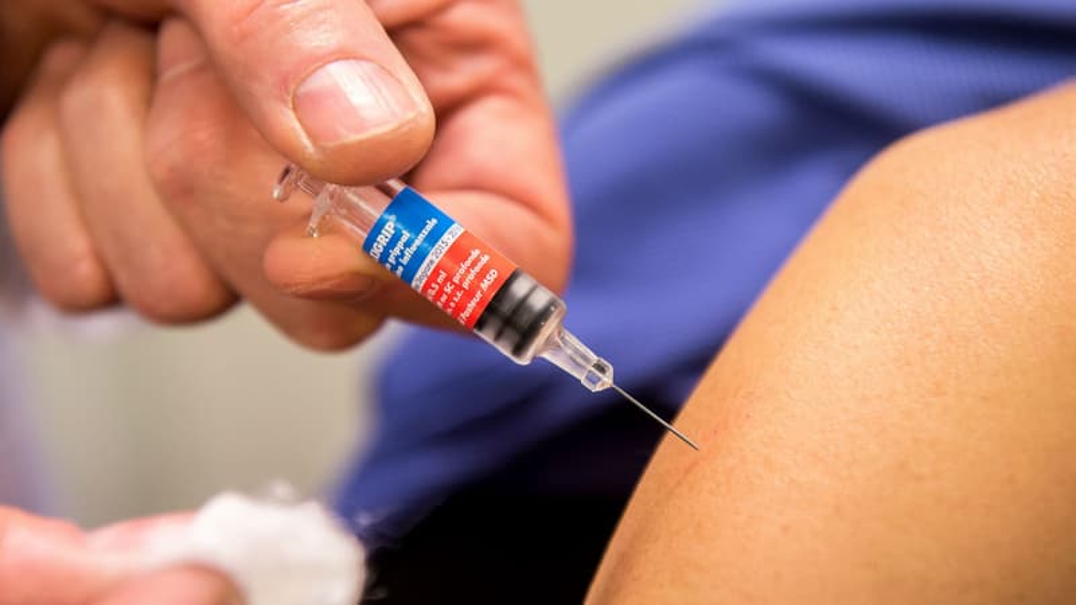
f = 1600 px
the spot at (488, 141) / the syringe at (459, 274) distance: 0.040 m
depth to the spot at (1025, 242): 0.183 m
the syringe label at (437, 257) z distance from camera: 0.190 m
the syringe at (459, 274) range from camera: 0.191 m
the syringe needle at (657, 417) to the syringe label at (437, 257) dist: 0.033 m
